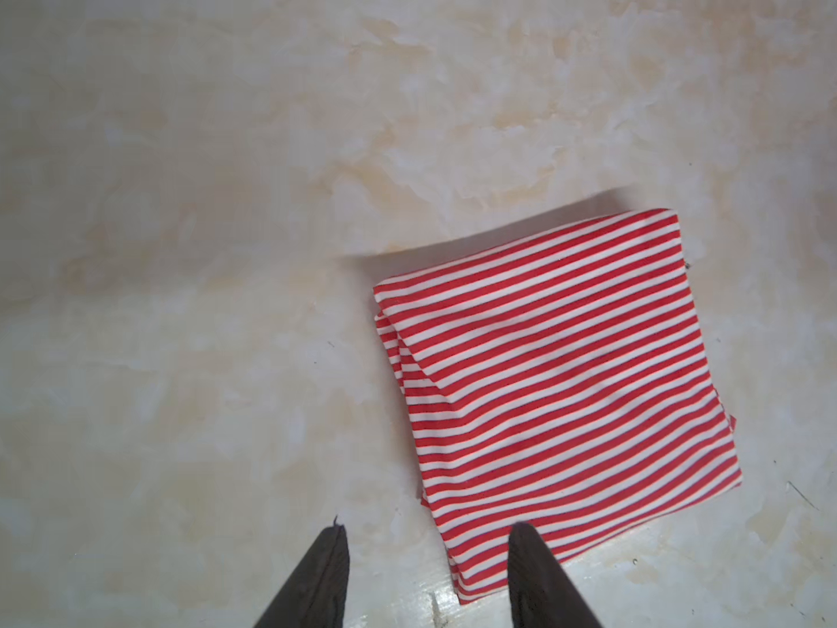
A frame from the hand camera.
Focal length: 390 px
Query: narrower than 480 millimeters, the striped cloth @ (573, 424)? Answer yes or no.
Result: Yes
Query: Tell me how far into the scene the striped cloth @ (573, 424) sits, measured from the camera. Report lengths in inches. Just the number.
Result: 9.9
